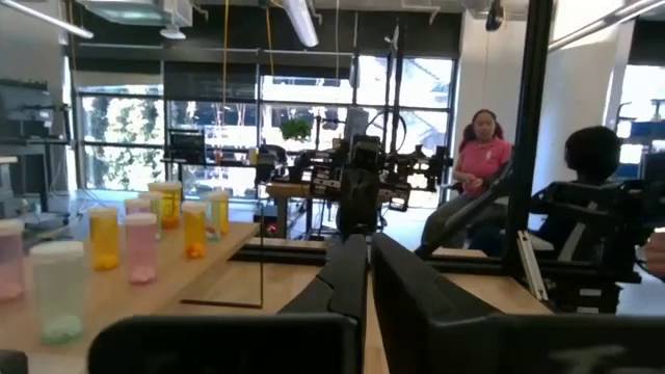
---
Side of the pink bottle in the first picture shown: left.
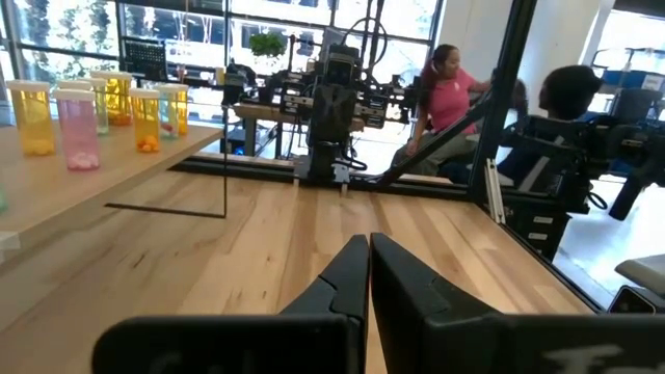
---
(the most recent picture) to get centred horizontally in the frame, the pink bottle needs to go right.
